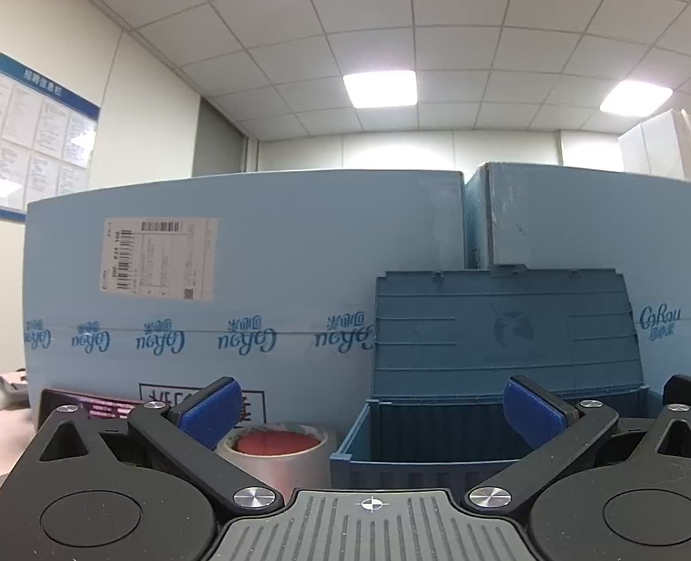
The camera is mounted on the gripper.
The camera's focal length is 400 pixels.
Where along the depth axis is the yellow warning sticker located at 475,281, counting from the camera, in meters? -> I don't see a yellow warning sticker.
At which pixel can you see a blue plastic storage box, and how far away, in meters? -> 427,444, 0.26 m
